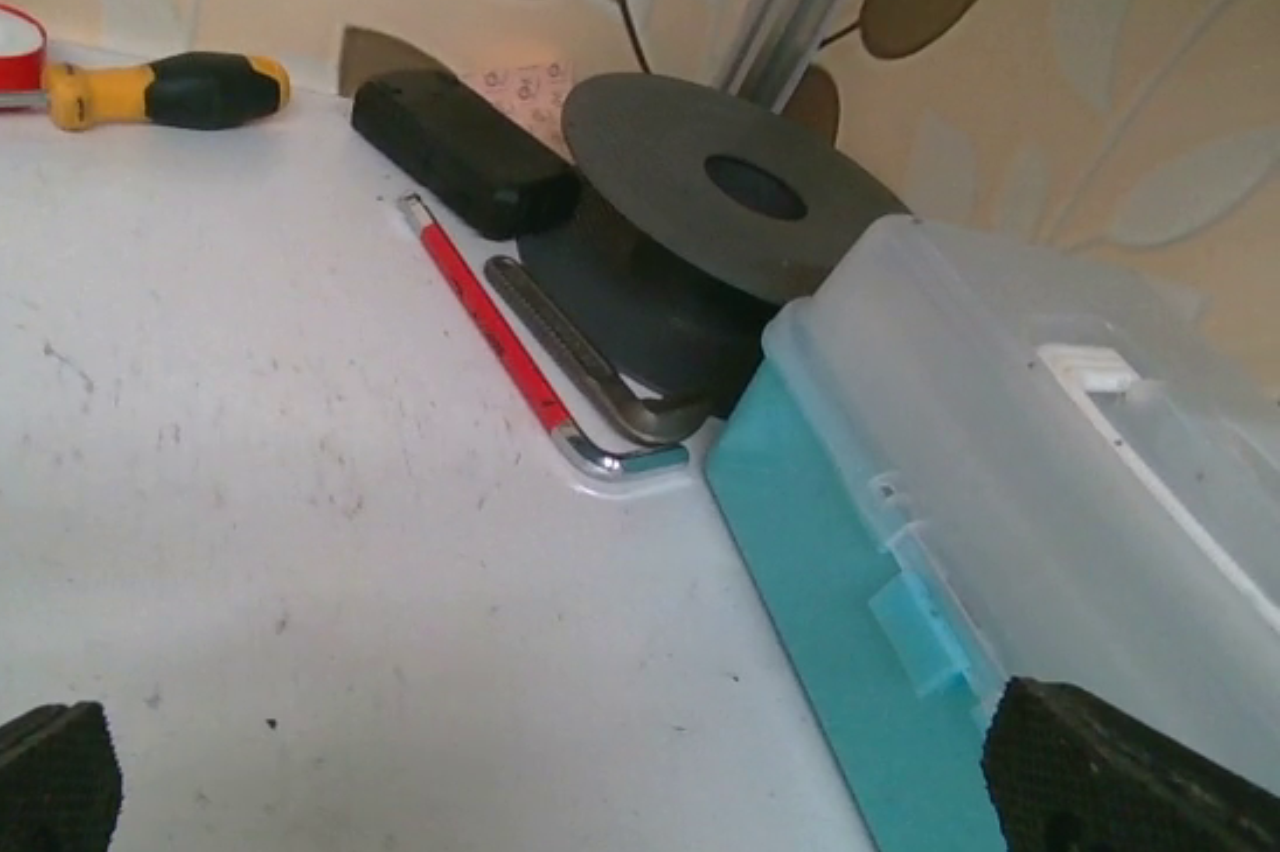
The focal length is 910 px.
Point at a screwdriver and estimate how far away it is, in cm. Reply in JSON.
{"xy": [192, 89], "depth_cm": 41.4}
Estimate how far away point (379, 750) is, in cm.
24.7
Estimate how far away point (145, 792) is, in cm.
22.0
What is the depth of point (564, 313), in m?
0.41
